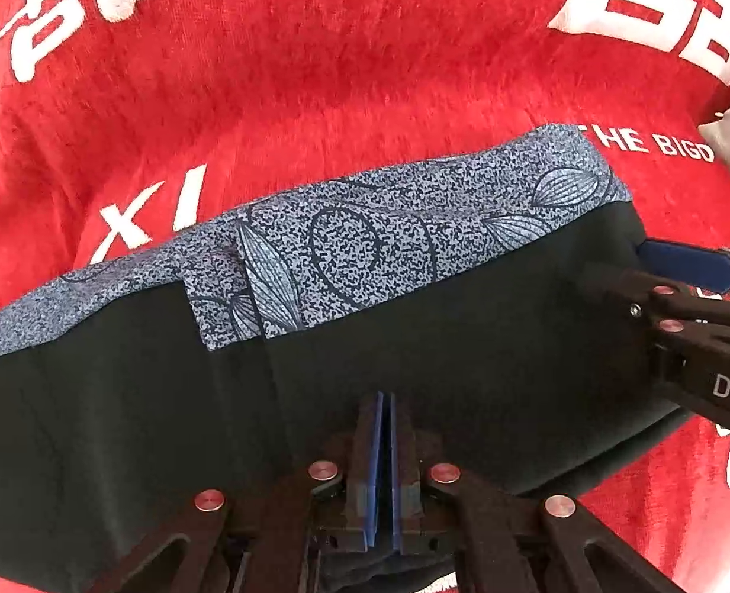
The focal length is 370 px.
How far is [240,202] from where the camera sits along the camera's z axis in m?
0.201

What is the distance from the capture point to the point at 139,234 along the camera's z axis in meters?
0.201

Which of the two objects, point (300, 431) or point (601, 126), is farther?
point (601, 126)

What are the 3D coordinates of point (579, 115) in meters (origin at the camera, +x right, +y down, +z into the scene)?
(0.167, -0.146, 0.227)

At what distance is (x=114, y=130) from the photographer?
7.12 inches

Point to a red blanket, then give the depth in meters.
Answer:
(329, 50), 0.181 meters

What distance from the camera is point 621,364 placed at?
11.3cm

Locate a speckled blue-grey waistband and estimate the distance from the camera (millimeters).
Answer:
(388, 251), 132 millimeters

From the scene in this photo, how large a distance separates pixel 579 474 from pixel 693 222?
0.771ft

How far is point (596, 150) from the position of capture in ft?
0.487

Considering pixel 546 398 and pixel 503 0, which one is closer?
pixel 546 398

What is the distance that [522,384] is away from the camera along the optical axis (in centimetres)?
11.7

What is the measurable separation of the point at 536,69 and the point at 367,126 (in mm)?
145

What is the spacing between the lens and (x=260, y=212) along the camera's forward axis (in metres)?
0.131

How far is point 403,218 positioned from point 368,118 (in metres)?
0.124

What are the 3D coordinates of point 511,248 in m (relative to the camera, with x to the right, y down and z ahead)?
(0.058, -0.019, 0.136)

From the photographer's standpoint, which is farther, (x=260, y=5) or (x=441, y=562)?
(x=260, y=5)

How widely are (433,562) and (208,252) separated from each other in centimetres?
15.2

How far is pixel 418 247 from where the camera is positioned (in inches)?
5.21
